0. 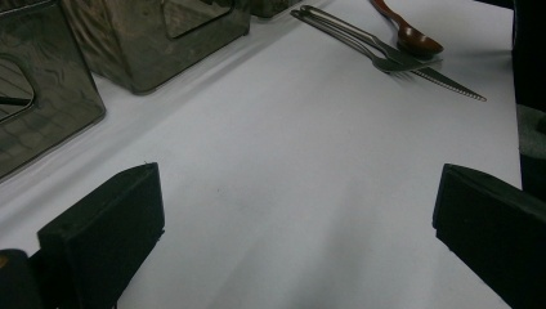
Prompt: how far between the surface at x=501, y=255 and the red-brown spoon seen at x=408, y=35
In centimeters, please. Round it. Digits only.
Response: 30

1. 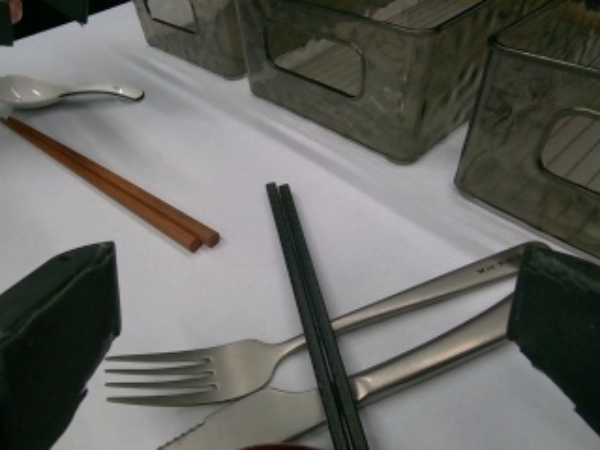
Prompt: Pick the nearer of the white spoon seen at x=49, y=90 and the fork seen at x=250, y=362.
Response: fork

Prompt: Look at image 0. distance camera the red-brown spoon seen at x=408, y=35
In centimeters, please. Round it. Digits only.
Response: 30

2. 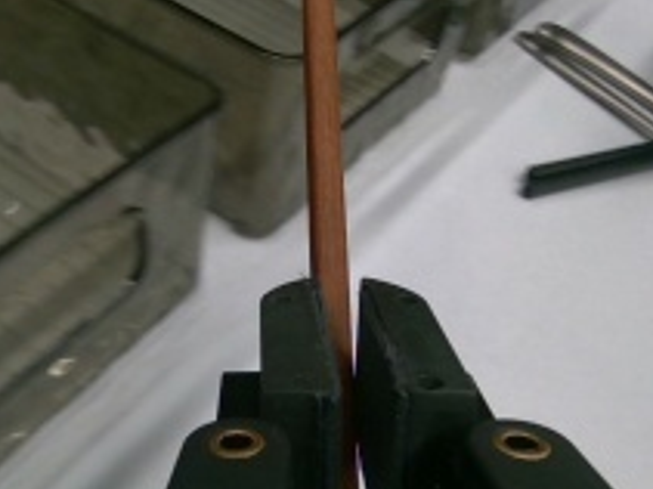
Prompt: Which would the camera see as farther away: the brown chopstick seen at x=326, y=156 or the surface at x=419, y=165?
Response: surface at x=419, y=165

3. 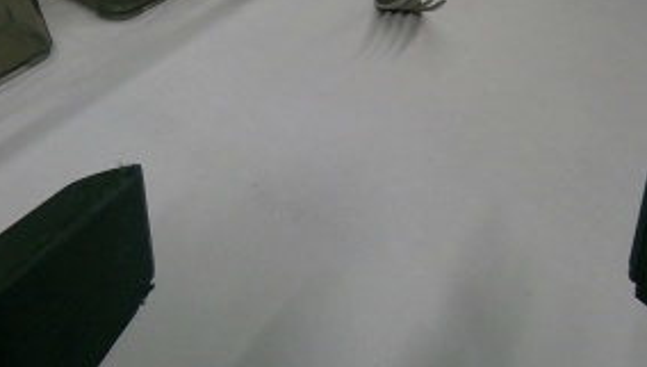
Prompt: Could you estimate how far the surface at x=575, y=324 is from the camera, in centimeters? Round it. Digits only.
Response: 14

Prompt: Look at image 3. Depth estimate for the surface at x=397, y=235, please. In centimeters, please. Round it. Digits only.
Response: 15

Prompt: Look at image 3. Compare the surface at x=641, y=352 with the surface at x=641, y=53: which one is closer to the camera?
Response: surface at x=641, y=352

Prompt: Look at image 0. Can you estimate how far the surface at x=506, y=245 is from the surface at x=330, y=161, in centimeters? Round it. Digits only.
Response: 13

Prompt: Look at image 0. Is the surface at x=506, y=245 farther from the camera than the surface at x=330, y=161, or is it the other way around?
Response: surface at x=330, y=161

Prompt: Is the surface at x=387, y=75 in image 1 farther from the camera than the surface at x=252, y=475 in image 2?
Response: yes

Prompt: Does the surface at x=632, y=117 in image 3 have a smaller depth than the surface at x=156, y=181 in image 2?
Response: no

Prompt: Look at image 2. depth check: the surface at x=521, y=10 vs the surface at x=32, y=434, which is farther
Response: surface at x=521, y=10

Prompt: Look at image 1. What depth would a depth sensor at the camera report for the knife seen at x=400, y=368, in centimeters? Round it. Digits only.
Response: 15

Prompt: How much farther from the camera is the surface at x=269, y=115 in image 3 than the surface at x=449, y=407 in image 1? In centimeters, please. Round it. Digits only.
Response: 4

